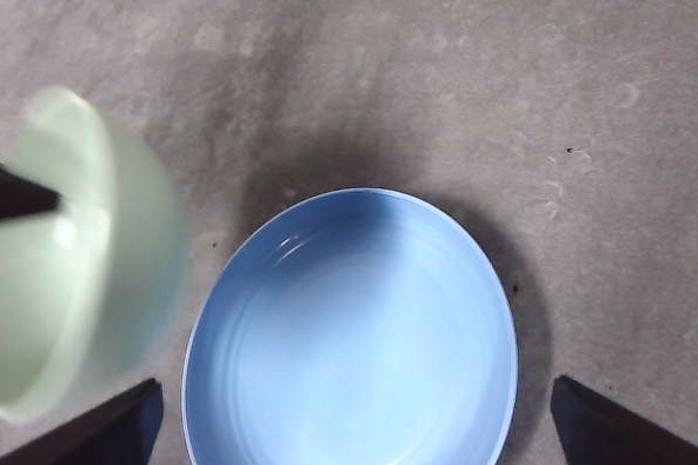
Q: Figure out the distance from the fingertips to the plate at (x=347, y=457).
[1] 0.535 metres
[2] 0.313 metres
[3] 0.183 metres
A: 3
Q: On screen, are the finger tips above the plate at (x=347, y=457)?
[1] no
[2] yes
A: 2
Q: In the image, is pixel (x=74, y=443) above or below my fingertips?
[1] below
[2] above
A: 1
